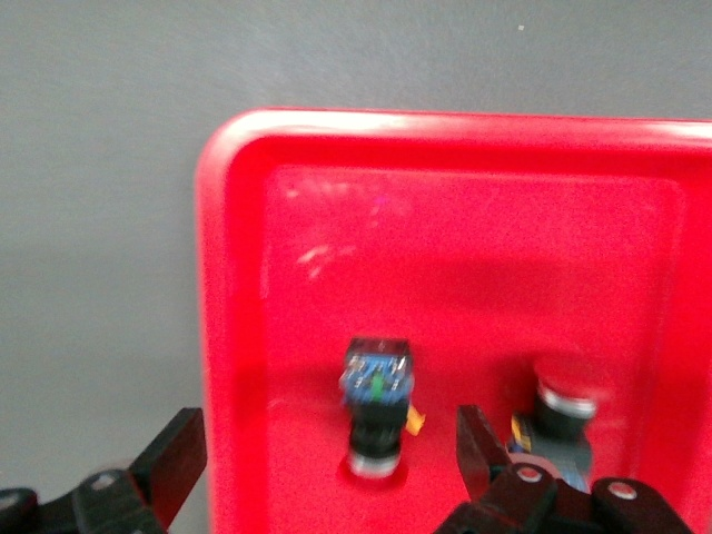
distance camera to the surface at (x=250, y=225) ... 226 millimeters
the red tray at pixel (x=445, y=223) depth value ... 228 millimeters
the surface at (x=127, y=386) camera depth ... 261 millimeters
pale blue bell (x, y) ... Pale blue bell not visible
